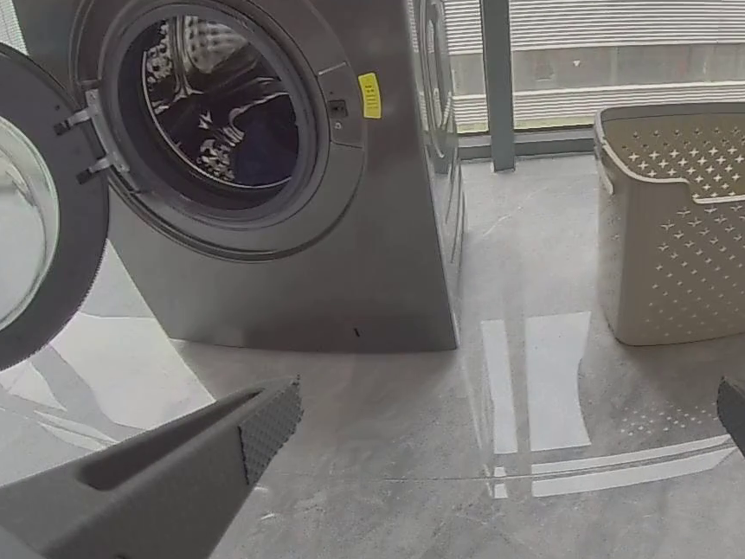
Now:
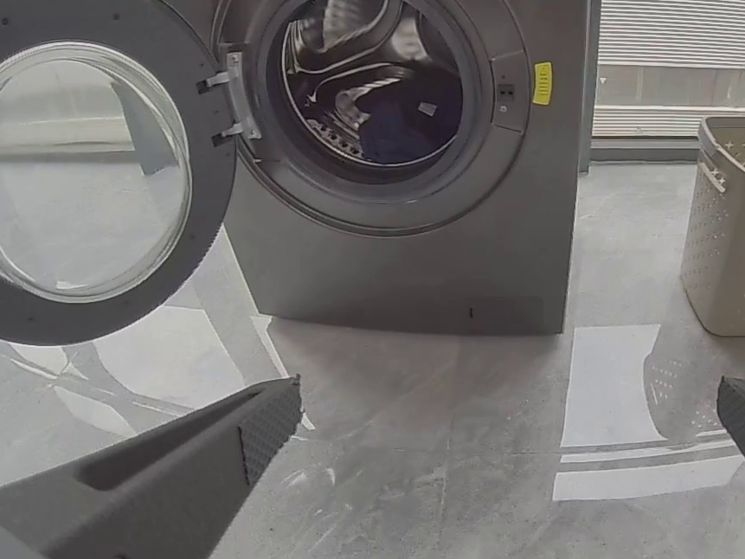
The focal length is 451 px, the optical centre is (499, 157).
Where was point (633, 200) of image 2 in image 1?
[557, 196]
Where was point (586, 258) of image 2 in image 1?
[498, 263]
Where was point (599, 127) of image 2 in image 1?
[527, 120]
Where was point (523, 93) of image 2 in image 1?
[354, 107]
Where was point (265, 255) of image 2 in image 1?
[161, 282]
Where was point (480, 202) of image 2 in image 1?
[338, 222]
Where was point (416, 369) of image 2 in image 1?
[310, 390]
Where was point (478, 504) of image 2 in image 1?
[354, 530]
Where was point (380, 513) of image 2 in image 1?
[262, 536]
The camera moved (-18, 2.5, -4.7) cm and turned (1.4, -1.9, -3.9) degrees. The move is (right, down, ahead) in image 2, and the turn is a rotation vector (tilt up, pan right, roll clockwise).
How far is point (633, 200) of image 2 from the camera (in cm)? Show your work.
Match in image 1: (557, 196)
Lens distortion: small
Without the rotation = (557, 196) rotated by (-1.4, 1.9, 3.9) degrees = (569, 212)
Shift in x = 569 - 633 = -64 px
Pixels from centre = 569 - 499 = 70 px
Depth = (focal length * move right - pixels from centre * move ahead) / shift = (451 * (-18) - 70 * (-4.7)) / (-64) = (-8118 - (-329)) / (-64) = -7789 / (-64) = 121.7 cm
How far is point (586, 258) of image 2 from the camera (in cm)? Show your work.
Match in image 1: (498, 263)
Lens distortion: small
Without the rotation = (498, 263) rotated by (-1.4, 1.9, 3.9) degrees = (505, 275)
Shift in x = 505 - 586 = -81 px
Pixels from centre = 505 - 499 = 6 px
Depth = (focal length * move right - pixels from centre * move ahead) / shift = (451 * (-18) - 6 * (-4.7)) / (-81) = (-8118 - (-28.2)) / (-81) = -8089.8 / (-81) = 99.9 cm
